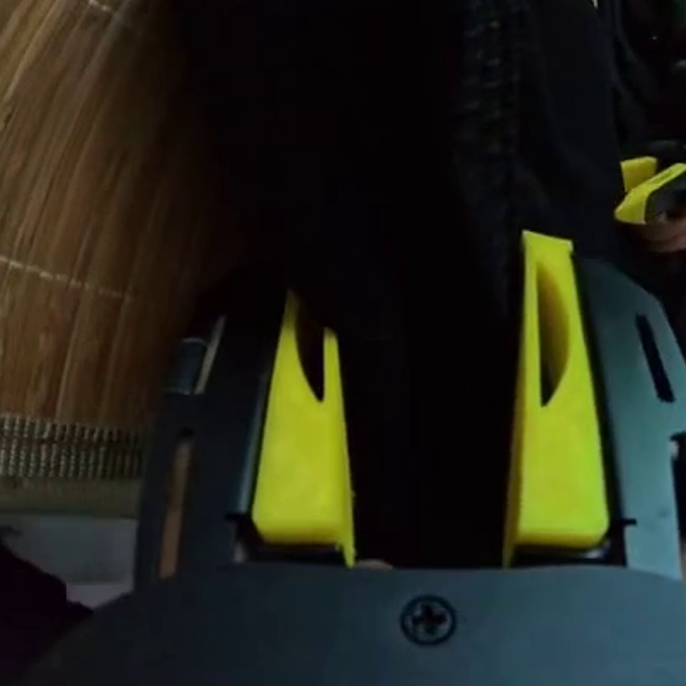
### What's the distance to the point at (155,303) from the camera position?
6 inches

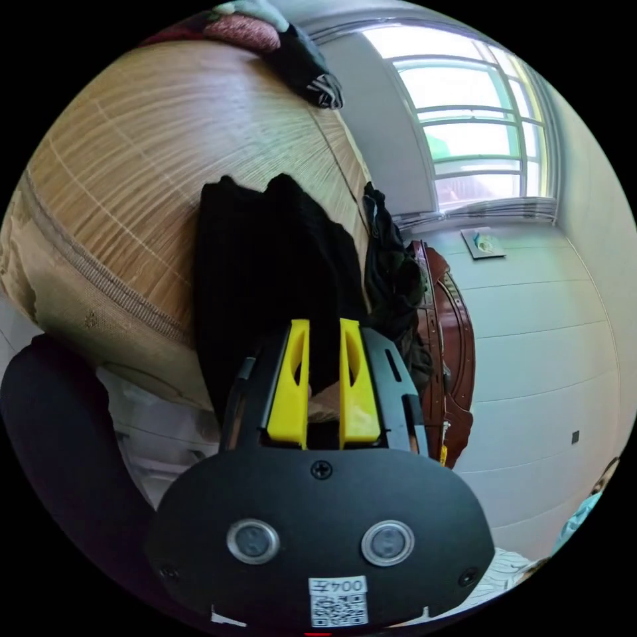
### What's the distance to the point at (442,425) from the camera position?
52 inches

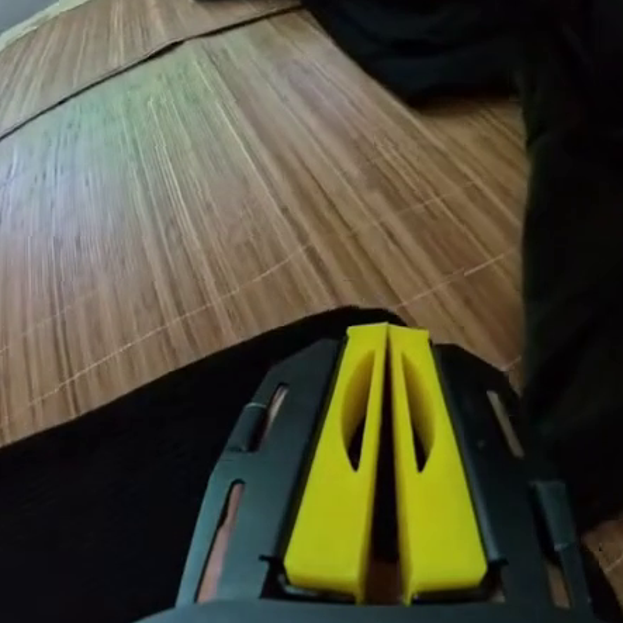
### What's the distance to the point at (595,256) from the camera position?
10 inches

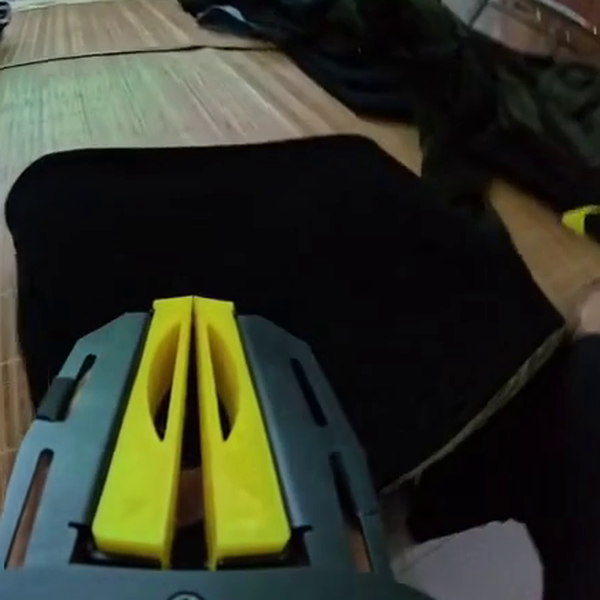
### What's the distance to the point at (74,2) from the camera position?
43 inches

